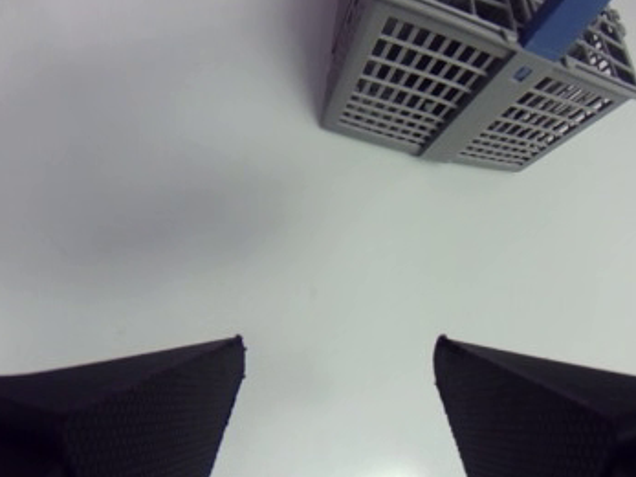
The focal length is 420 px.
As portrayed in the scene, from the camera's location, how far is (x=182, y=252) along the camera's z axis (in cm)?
21.7

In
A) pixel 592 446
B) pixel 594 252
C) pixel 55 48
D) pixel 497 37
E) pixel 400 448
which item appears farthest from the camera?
pixel 594 252

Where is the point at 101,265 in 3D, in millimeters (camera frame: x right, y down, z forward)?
(-119, 14, 207)

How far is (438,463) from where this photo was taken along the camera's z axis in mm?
210

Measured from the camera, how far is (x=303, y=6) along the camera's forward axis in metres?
0.276

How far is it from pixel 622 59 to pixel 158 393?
24.5 centimetres

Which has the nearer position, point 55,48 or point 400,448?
point 400,448

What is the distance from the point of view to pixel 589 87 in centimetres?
15.8

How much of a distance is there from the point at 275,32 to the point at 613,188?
300mm

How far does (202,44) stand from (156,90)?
0.152 ft

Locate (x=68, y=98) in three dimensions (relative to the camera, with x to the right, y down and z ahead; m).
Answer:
(-0.164, -0.091, 0.227)

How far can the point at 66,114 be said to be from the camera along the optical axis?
0.224 meters

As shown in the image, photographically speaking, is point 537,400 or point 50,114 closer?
point 537,400

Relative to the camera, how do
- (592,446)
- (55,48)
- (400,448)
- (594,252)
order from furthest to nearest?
(594,252) → (55,48) → (400,448) → (592,446)

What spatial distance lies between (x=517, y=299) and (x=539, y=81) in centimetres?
14.0

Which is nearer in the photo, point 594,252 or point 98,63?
point 98,63

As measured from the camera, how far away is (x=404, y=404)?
0.216 metres

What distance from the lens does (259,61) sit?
256 millimetres

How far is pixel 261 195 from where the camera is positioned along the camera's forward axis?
0.765ft

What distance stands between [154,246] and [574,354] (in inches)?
10.98

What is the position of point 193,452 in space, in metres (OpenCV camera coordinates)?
(-0.028, 0.047, 0.080)

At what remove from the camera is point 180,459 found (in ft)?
0.242

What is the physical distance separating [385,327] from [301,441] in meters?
0.078
